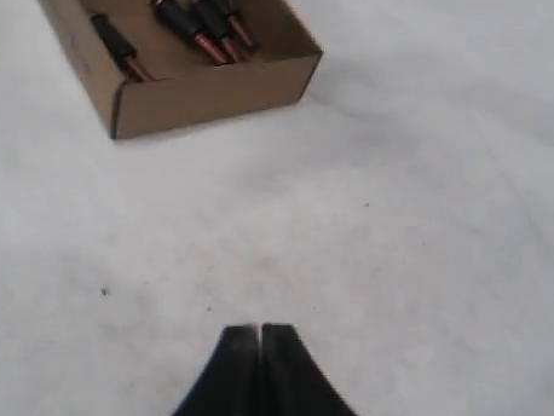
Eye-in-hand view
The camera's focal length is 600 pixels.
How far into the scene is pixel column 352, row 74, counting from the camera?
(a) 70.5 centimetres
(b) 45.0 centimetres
b
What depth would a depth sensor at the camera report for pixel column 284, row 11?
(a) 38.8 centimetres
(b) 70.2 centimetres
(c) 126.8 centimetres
a
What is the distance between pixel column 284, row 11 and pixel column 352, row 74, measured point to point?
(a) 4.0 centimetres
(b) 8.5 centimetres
b
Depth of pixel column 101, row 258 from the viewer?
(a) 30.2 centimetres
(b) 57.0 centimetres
a
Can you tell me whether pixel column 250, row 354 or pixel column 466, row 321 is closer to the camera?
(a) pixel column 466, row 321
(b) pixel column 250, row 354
b
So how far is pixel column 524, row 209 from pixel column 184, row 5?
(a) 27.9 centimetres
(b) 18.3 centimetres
a
